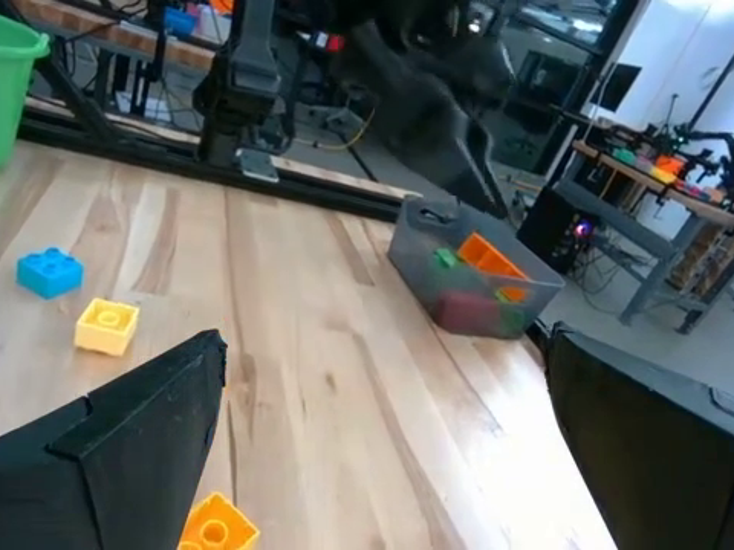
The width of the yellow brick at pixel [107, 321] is 3.5 centimetres.
